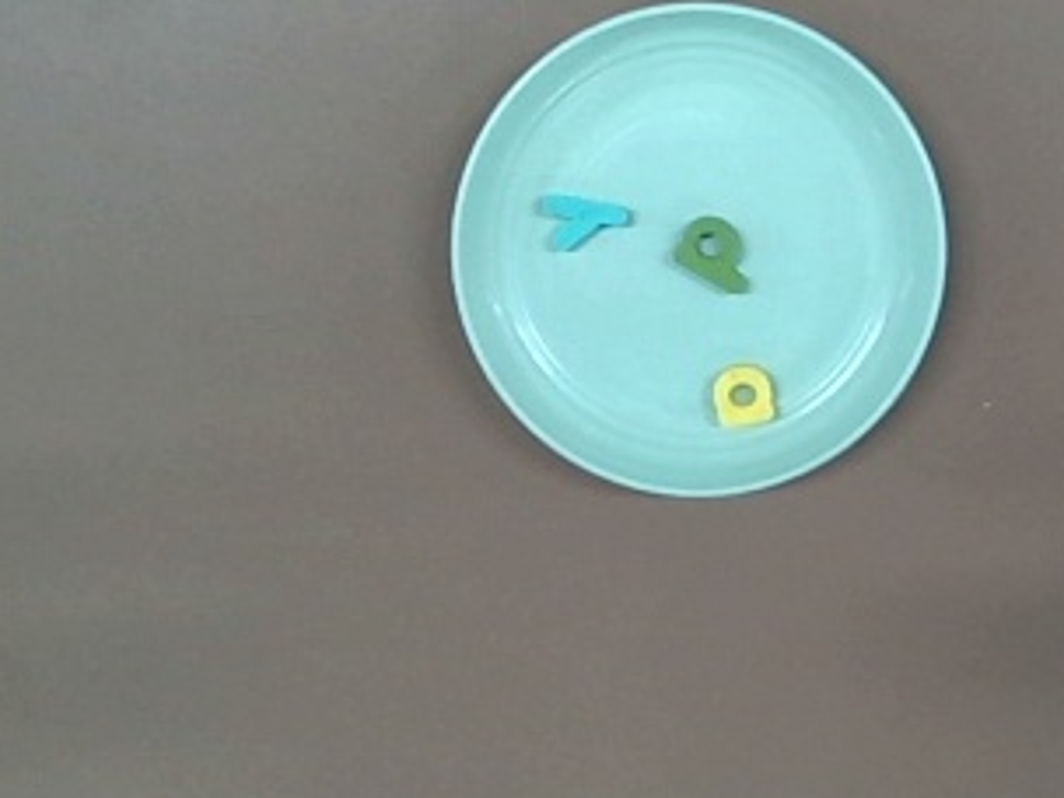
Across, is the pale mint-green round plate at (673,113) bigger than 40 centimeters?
no
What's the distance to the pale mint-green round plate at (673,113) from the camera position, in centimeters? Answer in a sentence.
The pale mint-green round plate at (673,113) is at a depth of 55.1 centimeters.
